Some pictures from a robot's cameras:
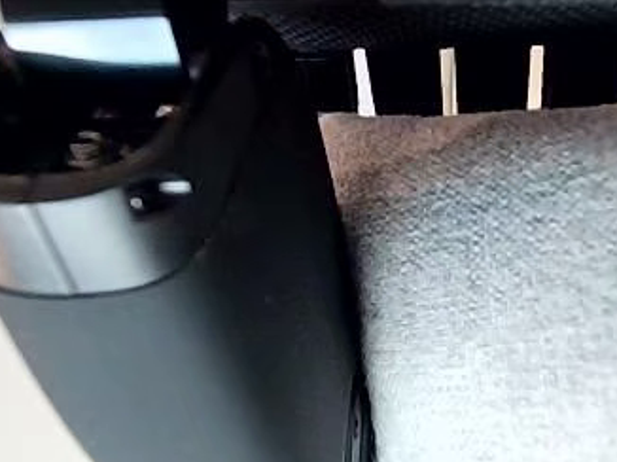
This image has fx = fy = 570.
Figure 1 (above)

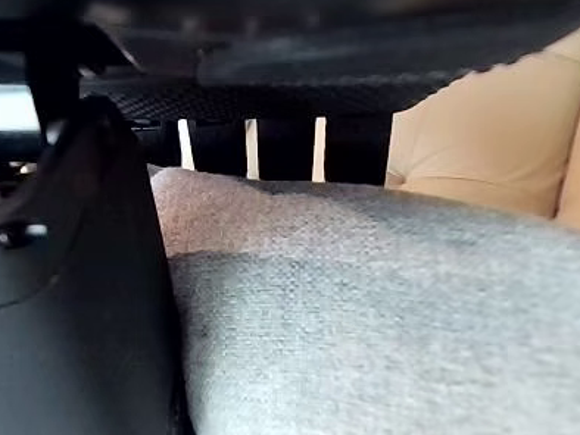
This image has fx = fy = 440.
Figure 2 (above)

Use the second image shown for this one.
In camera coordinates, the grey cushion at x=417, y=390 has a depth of 6.8 centimetres.
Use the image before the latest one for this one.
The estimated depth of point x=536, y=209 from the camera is 6.9 centimetres.
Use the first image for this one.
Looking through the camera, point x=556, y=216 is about 6.8 centimetres away.
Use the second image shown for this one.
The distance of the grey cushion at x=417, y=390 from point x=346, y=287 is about 1.8 centimetres.
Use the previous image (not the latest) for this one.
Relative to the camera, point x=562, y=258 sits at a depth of 6.8 centimetres.
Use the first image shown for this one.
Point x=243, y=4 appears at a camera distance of 7.1 centimetres.
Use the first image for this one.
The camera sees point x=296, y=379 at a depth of 6.7 centimetres.
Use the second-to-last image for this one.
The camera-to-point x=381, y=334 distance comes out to 8.0 centimetres.
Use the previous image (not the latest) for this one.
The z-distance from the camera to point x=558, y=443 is 7.0 centimetres.
